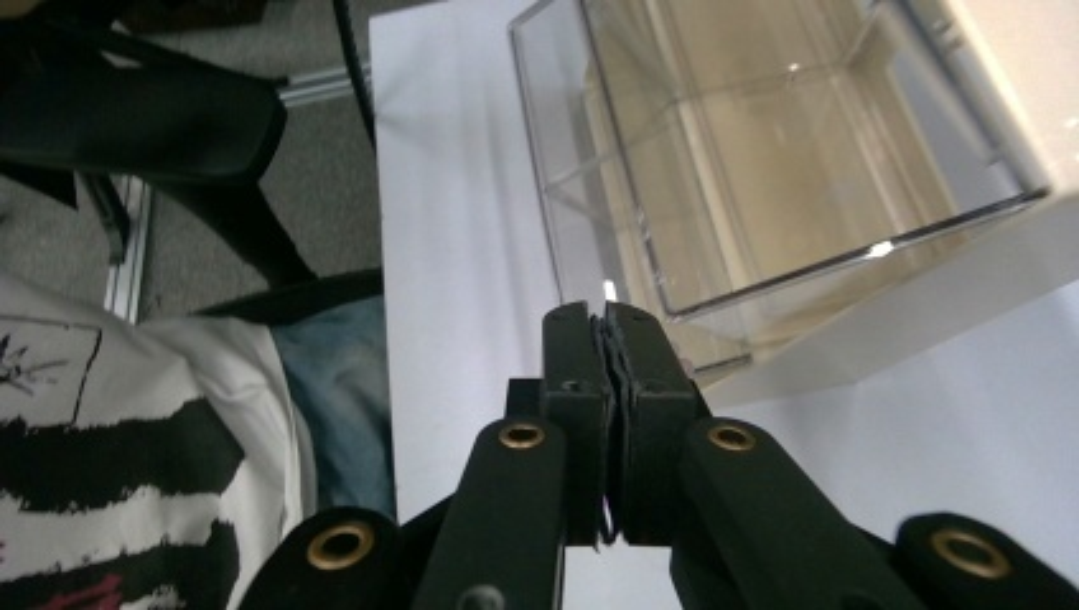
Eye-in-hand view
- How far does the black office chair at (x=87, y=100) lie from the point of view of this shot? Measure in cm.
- ~43.4 centimetres
